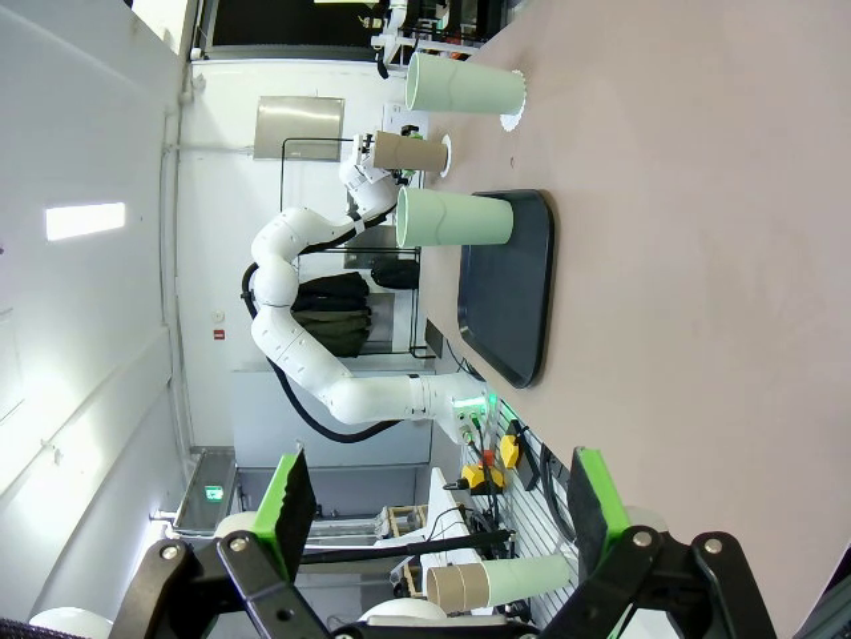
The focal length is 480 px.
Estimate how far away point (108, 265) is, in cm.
265.8
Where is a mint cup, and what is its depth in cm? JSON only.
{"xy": [432, 218], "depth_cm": 63.4}
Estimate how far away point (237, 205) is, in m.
4.046
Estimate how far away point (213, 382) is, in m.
4.403
